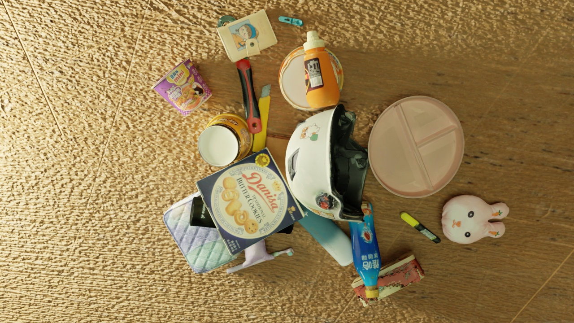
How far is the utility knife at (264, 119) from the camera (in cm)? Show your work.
Opposite edges: (265, 85), (258, 151)
Real size across the line of sight ≈ 15.7 cm
Apparent size = √((265 − 258)² + (151 − 85)²) = 66 px
Focal length ≈ 410 px
Depth = focal length × real size / apparent size = 410 × 15.7 / 66 = 97.5 cm
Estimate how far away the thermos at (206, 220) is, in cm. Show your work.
Opposite edges: (189, 216), (294, 225)
Real size across the line of sight ≈ 25.1 cm
Apparent size = √((294 − 189)² + (225 − 216)²) = 105 px
Depth = focal length × real size / apparent size = 410 × 25.1 / 105 = 98.0 cm
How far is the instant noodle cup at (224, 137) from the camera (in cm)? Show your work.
Opposite edges: (197, 140), (252, 140)
Real size across the line of sight ≈ 12.6 cm
Apparent size = 252 − 197 = 55 px
Depth = focal length × real size / apparent size = 410 × 12.6 / 55 = 93.9 cm
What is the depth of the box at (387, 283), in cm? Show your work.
Opposite edges: (356, 294), (419, 264)
Real size across the line of sight ≈ 17.1 cm
Apparent size = √((419 − 356)² + (294 − 264)²) = 70 px
Depth = focal length × real size / apparent size = 410 × 17.1 / 70 = 100.2 cm
